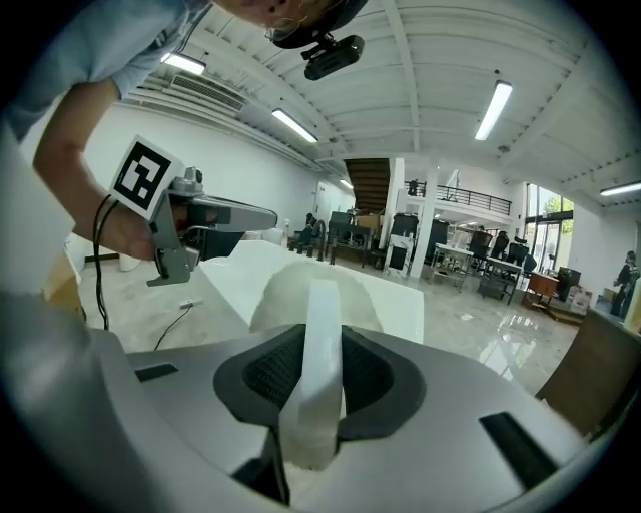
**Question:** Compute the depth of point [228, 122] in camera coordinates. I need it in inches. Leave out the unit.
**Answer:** 83.8

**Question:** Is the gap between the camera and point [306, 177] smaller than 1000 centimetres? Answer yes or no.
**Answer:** Yes

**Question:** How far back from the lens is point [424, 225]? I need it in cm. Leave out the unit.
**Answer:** 278.5

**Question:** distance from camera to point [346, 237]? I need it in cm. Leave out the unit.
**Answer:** 385.6

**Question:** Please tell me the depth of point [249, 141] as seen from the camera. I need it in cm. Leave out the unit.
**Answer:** 298.7

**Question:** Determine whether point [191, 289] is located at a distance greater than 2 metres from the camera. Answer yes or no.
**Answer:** No

